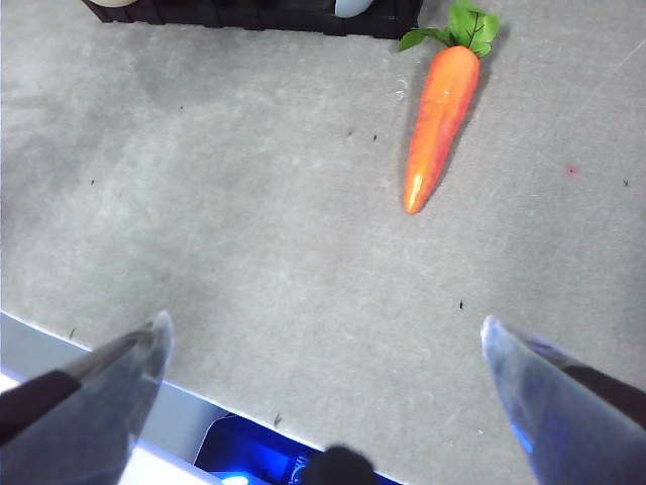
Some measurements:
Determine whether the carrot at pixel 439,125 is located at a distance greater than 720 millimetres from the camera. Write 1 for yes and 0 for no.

0

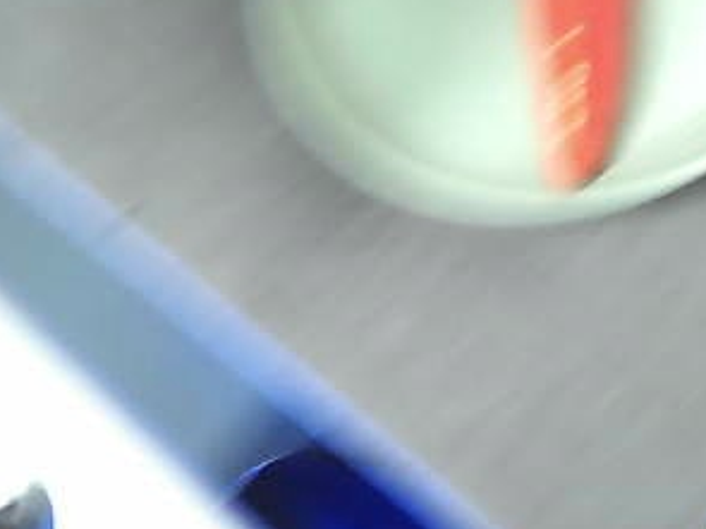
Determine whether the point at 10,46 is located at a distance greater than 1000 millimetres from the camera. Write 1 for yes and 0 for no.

0

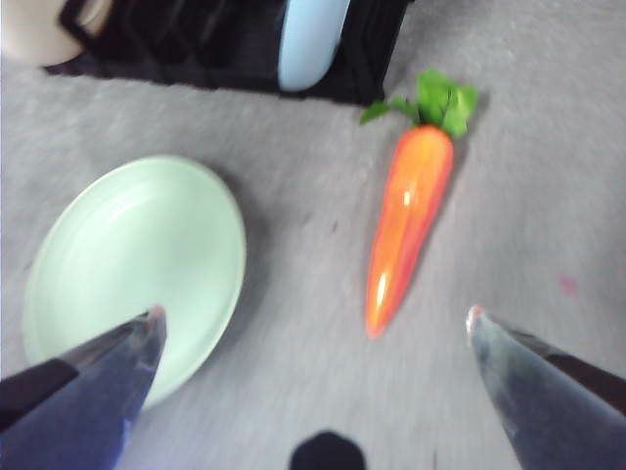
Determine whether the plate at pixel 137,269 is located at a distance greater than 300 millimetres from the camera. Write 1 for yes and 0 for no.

1

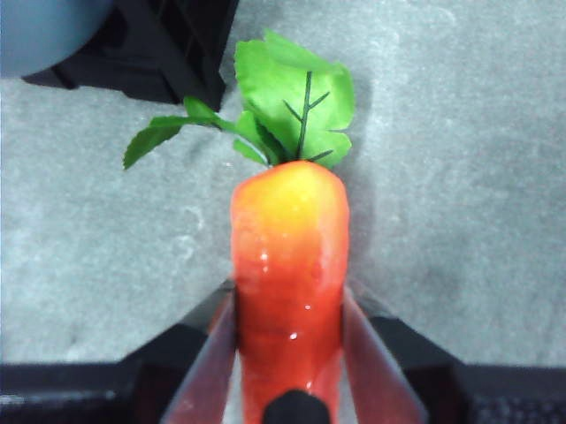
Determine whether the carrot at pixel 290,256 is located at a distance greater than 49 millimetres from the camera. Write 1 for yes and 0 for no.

1

